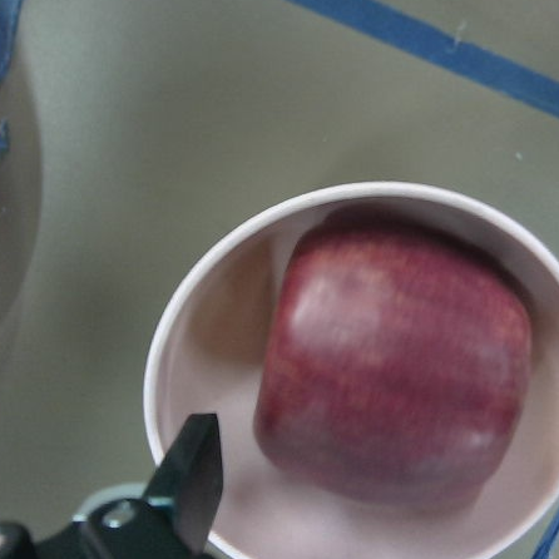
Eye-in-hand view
- Looking at this frame, how far are the fingertips from the dark red apple seen at (396, 376) in cm? Roughly is fine. Format: JSON
- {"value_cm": 3}
- In camera terms, does the TCP go up or down to point at the small deep pink bowl seen at (312, 539)? Format: JSON
- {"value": "down"}
- So is the small deep pink bowl seen at (312, 539) left of the fingers, or right of them? Format: JSON
- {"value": "left"}
